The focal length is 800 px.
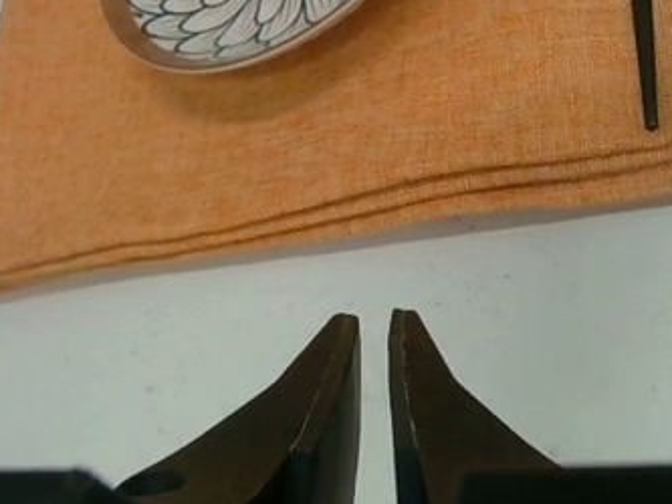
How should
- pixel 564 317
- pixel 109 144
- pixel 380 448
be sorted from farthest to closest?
pixel 109 144 > pixel 564 317 > pixel 380 448

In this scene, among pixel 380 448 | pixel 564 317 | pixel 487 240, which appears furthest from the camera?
pixel 487 240

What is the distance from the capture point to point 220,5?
15.40 inches

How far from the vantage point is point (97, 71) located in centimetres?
43.8

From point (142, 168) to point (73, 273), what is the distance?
59 mm

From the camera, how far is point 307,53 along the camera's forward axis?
1.173 ft

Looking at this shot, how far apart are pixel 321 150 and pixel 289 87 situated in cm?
4.9

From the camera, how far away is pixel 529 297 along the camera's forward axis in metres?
0.28

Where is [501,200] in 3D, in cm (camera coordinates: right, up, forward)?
(5.9, 1.8, 27.8)

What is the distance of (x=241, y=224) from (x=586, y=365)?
151 millimetres

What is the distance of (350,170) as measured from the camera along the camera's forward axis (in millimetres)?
309

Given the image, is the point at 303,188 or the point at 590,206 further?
the point at 303,188

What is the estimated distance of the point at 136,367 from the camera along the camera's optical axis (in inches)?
14.38

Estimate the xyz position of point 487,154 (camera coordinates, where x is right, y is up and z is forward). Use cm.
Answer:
(5.3, 3.4, 27.7)

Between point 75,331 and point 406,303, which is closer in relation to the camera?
point 406,303

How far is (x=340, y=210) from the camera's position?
1.019ft

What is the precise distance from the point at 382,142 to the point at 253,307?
9.0cm

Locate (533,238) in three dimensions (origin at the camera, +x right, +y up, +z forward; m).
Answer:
(0.071, 0.005, 0.282)

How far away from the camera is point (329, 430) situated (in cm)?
9.3

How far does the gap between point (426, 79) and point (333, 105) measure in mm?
44

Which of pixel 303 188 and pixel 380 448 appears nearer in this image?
pixel 380 448

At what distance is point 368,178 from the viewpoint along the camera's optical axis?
0.30 meters

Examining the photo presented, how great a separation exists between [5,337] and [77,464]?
92 millimetres
